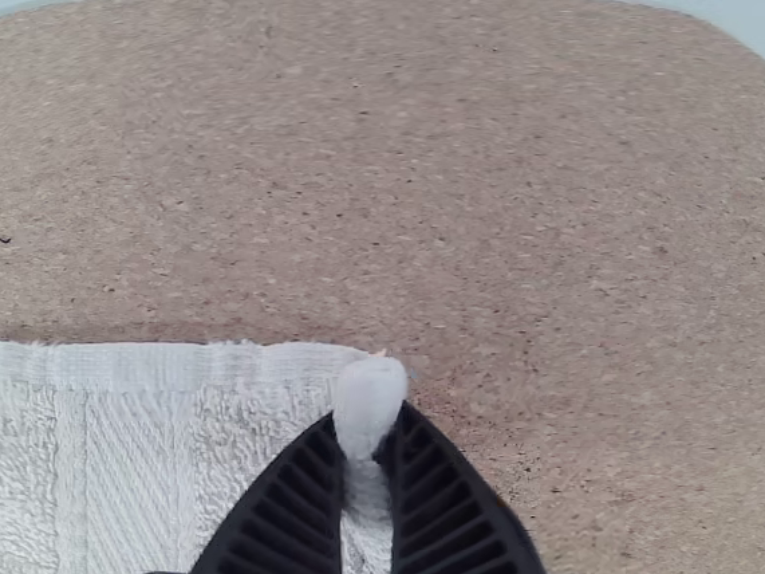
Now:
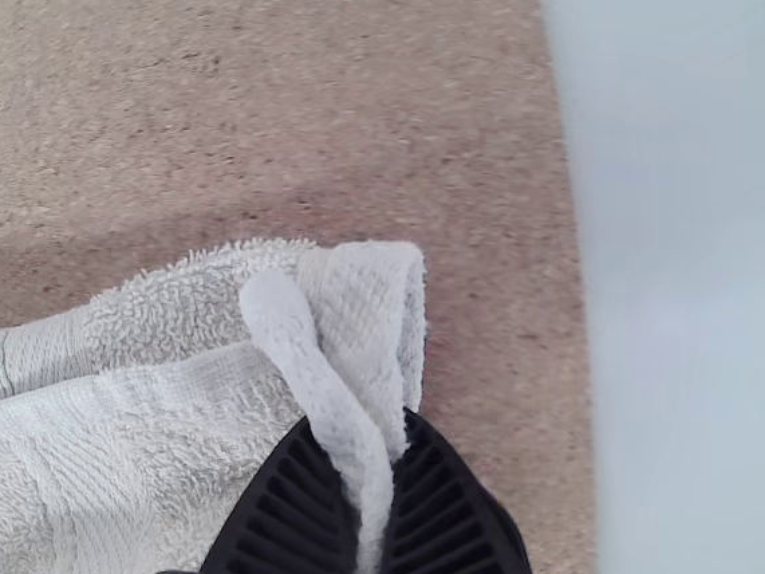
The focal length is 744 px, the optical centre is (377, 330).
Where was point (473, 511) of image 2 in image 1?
on the gripper
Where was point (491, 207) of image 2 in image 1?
out of view
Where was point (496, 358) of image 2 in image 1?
out of view
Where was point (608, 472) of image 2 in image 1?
out of view
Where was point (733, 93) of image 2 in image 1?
out of view
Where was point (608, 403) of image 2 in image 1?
out of view
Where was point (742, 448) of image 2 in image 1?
out of view
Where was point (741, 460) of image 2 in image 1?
out of view
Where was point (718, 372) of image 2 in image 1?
out of view
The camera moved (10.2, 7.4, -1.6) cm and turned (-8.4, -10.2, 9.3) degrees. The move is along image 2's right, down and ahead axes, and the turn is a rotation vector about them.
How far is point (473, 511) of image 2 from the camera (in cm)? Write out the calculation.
In image 1: it moves with the camera, so can't triangulate
Estimated depth ~ 10.9 cm
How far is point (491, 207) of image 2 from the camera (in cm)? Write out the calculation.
In image 1: out of view, so can't triangulate
Estimated depth ~ 12.5 cm
